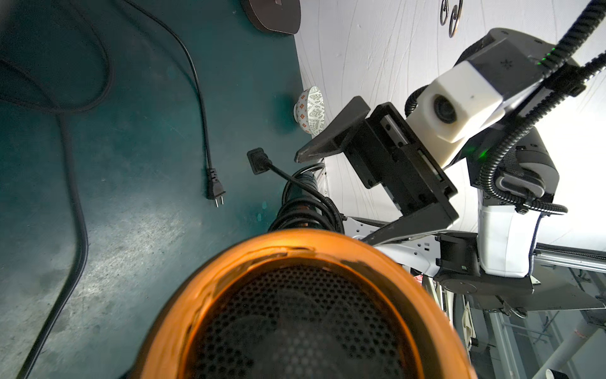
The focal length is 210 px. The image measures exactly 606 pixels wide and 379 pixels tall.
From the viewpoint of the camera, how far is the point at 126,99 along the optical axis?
9.09 inches

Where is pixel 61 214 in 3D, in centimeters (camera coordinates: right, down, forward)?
(-21.6, 2.7, 19.2)

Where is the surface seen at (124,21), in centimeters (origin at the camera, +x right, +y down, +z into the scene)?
(-18.6, -16.0, 22.5)

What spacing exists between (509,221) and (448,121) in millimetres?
240

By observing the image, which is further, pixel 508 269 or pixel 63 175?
pixel 508 269

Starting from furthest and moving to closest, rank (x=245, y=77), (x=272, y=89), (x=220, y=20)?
(x=272, y=89) > (x=245, y=77) > (x=220, y=20)

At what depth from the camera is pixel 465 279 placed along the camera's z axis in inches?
15.30

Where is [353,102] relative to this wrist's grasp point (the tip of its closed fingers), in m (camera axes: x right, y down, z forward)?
(0.048, -0.117, 0.094)

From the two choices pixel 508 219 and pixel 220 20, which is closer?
pixel 508 219

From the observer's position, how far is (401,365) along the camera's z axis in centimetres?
5.2

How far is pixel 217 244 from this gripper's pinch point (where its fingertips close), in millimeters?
299

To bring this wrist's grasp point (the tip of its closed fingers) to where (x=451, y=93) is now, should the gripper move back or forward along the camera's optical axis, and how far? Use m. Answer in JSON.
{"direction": "forward", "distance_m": 0.027}

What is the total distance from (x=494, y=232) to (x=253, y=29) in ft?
1.659

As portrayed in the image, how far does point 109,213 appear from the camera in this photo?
223 millimetres

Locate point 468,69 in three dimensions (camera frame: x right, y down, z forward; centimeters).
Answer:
(10.0, -6.3, 12.5)

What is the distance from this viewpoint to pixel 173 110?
27.7cm

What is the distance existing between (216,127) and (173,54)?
0.102 metres

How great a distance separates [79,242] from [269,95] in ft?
1.242

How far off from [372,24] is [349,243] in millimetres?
613

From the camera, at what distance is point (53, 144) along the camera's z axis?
0.606 feet

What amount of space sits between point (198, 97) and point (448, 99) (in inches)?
12.05

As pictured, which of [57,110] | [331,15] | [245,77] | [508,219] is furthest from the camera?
[331,15]

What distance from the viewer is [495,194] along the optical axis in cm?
23.0

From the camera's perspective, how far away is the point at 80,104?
0.651ft

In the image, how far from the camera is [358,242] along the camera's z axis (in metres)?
0.068

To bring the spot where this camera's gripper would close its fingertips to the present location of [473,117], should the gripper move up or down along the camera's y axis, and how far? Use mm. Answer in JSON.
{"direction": "up", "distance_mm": 84}

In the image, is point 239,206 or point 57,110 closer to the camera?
point 57,110
